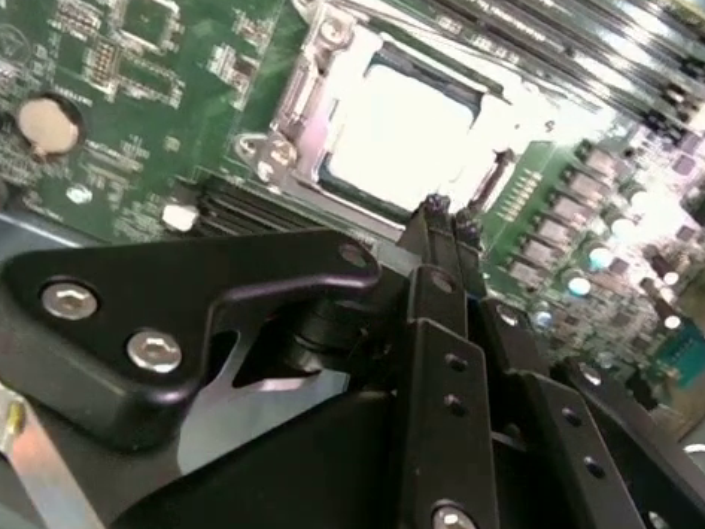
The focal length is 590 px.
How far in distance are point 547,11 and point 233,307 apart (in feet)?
0.51

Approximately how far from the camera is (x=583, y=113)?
20.6cm

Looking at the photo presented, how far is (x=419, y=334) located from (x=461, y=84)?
0.430 feet

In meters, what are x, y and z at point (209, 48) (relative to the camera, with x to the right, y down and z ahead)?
(-0.048, -0.073, 0.205)

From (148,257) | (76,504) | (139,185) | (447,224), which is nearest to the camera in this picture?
(76,504)

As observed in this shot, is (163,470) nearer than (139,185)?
Yes

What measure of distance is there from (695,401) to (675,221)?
0.260 feet

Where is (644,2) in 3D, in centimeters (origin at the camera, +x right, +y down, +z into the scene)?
(9.4, -8.5, 18.5)

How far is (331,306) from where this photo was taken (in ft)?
0.35

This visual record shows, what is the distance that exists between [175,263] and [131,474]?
1.24 inches

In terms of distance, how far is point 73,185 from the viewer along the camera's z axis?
0.23 metres

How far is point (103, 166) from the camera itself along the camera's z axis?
228mm

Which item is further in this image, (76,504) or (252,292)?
(252,292)

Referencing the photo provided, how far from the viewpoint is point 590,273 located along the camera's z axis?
0.775ft

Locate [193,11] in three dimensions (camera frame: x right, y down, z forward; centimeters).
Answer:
(-5.2, -8.3, 20.0)

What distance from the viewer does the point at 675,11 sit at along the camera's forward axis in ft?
0.61

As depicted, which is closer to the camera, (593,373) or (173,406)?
(173,406)

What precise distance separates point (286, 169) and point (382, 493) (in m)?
0.17

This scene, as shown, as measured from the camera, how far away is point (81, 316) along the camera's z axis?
0.238ft

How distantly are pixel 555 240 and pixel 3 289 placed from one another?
198 millimetres

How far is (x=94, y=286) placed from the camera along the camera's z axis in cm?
7.8

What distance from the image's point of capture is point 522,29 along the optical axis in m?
0.19

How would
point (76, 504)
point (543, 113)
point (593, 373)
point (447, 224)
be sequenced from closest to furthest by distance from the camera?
point (76, 504), point (593, 373), point (447, 224), point (543, 113)
